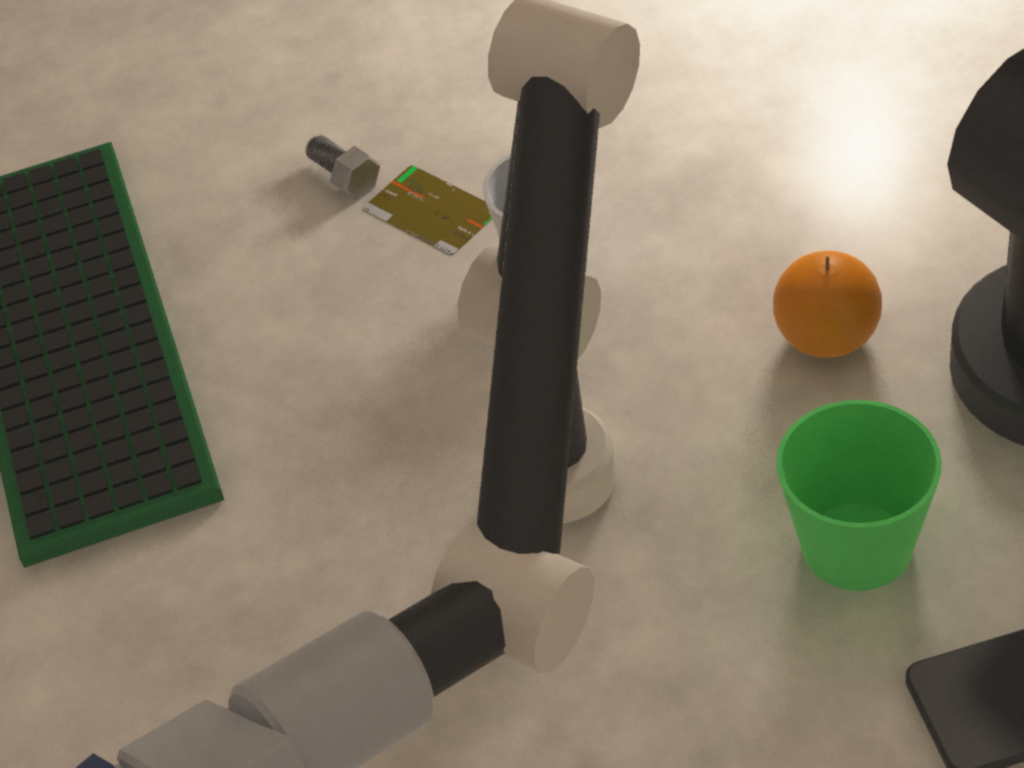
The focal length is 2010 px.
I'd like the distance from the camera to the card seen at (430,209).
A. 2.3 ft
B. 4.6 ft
B
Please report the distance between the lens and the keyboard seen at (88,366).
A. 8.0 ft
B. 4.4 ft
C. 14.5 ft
B
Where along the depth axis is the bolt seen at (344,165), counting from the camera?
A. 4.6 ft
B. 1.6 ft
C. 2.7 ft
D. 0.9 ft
A
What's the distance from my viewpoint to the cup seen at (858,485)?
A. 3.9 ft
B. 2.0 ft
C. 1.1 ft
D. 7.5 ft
A
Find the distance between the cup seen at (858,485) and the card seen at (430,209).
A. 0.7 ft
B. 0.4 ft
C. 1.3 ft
C
